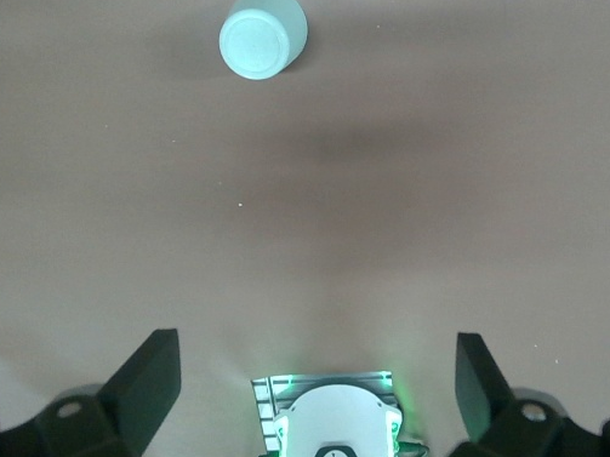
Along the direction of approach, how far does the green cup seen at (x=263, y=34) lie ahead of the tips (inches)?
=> 8.9 in
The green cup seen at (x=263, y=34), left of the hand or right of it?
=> left
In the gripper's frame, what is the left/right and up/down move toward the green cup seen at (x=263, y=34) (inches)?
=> 2.3 in left / 5.7 in up
